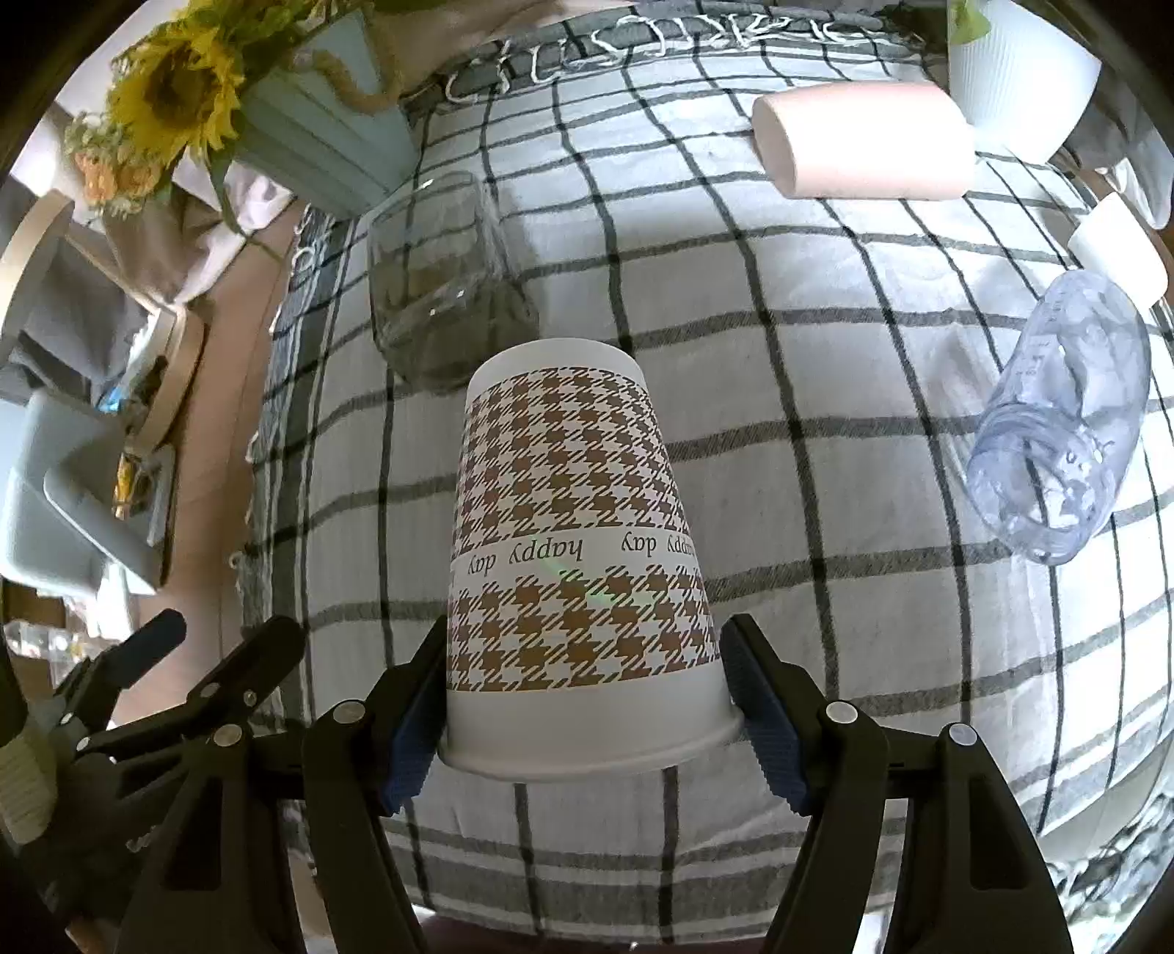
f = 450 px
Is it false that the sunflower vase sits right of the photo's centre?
yes
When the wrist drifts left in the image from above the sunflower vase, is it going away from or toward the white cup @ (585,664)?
away from
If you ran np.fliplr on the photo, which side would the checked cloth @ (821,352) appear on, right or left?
left
